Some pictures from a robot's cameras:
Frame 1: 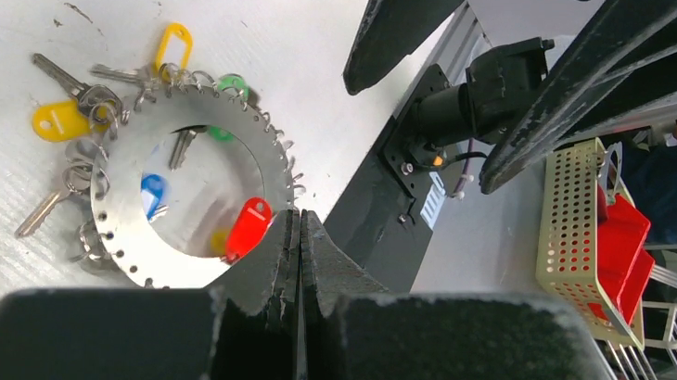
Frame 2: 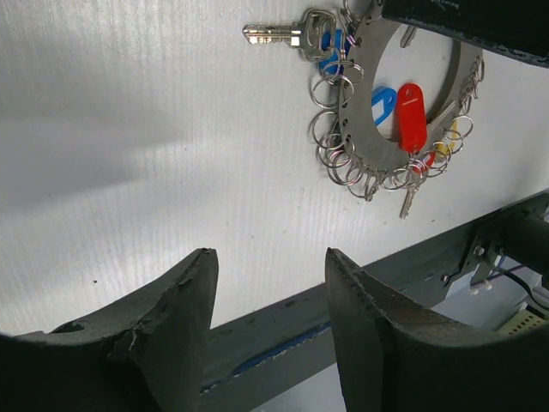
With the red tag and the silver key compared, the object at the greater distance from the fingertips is the red tag.
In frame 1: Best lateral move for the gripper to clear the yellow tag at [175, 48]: right.
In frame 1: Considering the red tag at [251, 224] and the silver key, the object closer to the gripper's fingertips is the red tag.
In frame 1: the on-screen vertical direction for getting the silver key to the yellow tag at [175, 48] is up
